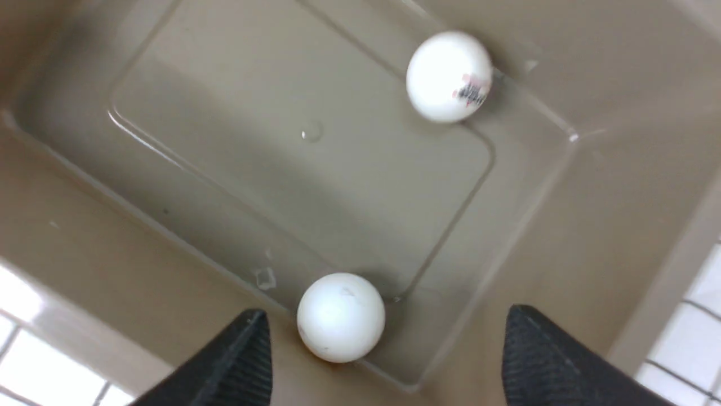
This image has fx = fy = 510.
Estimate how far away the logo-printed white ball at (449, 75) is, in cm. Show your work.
Actual size ≈ 4.1 cm
Edge pixels: (416, 109), (481, 44)
Apparent size = √((481 − 416)² + (109 − 44)²) = 92 px
Distance = focal length × actual size / apparent size = 510 × 4.1 / 92 = 22.7 cm
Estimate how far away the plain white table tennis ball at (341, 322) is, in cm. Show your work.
Actual size ≈ 3.9 cm
Edge pixels: (341, 273), (341, 362)
Apparent size = 362 − 273 = 89 px
Distance = focal length × actual size / apparent size = 510 × 3.9 / 89 = 22.3 cm
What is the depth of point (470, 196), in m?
0.262
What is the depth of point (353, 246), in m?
0.253
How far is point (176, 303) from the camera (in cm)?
19.0
